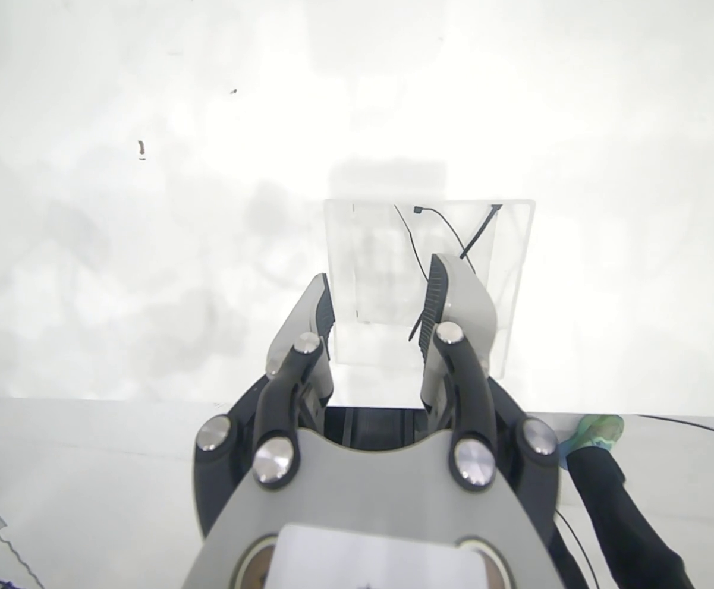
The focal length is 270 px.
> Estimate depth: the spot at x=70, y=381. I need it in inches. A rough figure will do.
~12 in.
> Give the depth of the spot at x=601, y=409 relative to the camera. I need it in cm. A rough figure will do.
~18 cm.
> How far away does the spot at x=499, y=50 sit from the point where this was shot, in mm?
~115 mm.
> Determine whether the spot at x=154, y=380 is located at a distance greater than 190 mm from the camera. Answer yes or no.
Yes.
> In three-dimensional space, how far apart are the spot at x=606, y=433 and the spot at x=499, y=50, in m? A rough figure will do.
~1.25 m.
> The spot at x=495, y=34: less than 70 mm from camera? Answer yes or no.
No.
